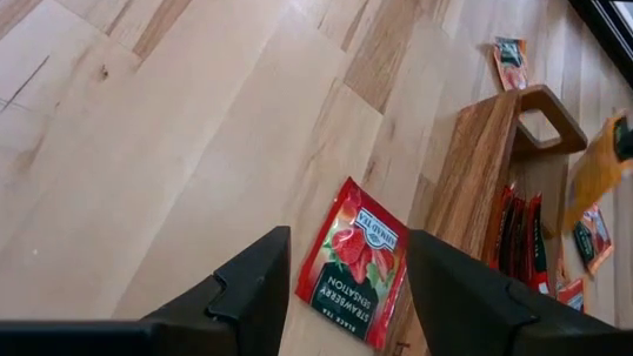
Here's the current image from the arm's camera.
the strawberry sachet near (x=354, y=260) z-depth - 0.214 m
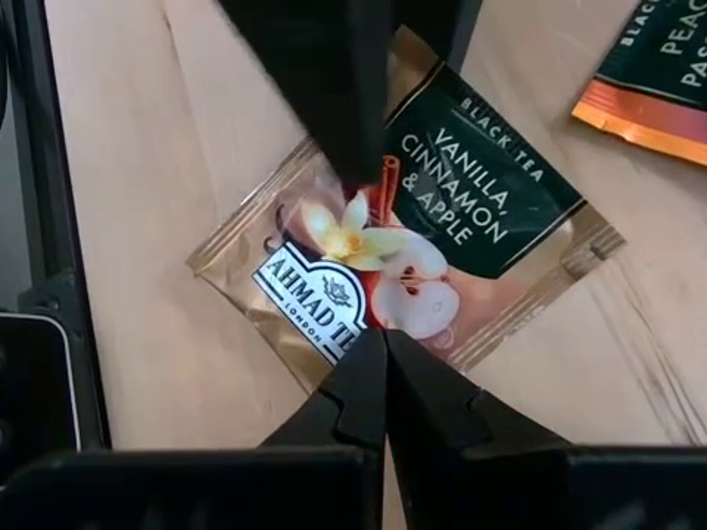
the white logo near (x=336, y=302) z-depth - 0.093 m
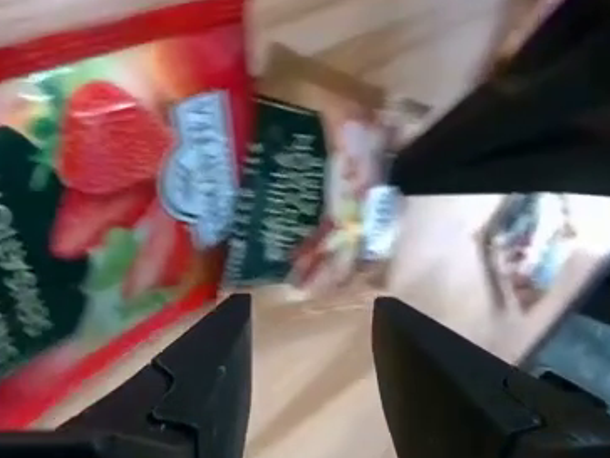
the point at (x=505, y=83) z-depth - 0.145 m
